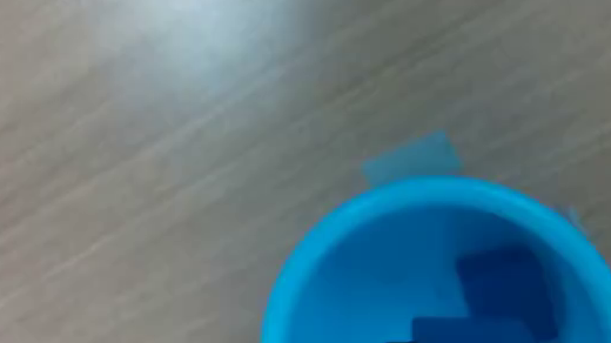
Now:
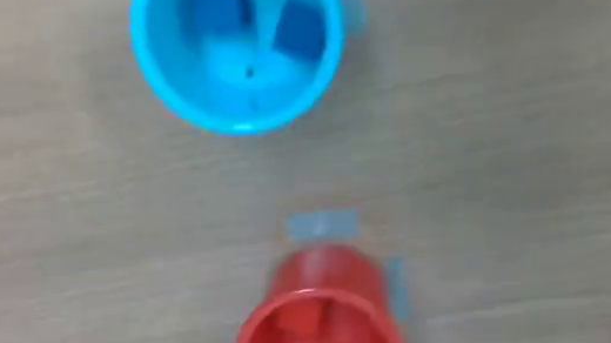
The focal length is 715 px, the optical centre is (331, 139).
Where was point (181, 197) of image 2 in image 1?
out of view
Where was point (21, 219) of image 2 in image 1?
out of view
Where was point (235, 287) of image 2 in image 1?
out of view
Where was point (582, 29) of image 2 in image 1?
out of view
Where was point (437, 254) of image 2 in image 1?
out of view
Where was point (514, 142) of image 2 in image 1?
out of view
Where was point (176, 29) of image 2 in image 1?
out of view
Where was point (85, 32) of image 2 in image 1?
out of view
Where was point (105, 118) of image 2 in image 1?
out of view
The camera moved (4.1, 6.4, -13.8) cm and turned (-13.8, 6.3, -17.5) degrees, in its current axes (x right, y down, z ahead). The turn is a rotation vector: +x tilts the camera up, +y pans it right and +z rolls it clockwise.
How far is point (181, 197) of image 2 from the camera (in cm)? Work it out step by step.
Same point in image 1: out of view, so can't triangulate
Depth ≈ 45.0 cm
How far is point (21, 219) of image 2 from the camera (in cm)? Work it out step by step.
Same point in image 1: out of view, so can't triangulate
Depth ≈ 46.0 cm
